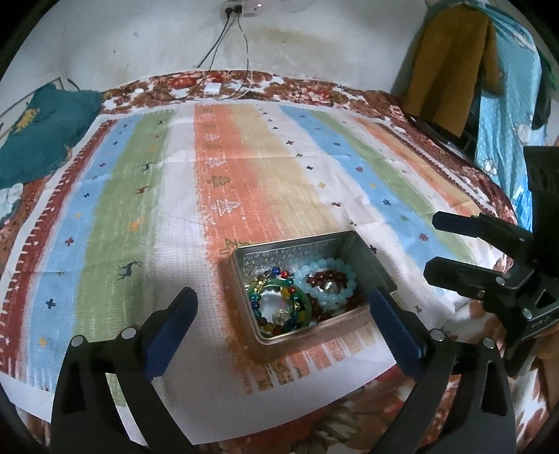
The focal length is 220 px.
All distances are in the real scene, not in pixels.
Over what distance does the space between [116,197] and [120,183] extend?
0.041 m

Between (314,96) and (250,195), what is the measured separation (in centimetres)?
82.7

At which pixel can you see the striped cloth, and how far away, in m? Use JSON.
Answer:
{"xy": [245, 168], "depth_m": 0.404}

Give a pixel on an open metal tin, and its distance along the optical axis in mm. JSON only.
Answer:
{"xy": [370, 260], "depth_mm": 217}

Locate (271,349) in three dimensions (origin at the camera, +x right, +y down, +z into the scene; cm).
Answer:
(-0.9, 9.1, 14.7)

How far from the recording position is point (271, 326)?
208mm

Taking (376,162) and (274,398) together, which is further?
(376,162)

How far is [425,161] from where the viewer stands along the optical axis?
0.716 m

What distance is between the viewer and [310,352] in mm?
193

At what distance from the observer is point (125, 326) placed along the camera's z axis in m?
0.165

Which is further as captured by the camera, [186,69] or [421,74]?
[421,74]

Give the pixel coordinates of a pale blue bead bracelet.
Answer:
[332,293]

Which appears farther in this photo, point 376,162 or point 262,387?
point 376,162

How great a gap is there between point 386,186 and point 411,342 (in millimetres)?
478

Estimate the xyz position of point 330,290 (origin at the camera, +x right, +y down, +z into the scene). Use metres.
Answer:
(0.056, 0.072, 0.247)

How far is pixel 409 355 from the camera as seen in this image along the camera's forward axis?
6.2cm

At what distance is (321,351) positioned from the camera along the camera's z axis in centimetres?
19.6

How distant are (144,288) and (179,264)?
5.4 cm

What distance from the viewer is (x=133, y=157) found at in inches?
14.66

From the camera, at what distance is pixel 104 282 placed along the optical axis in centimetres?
18.9
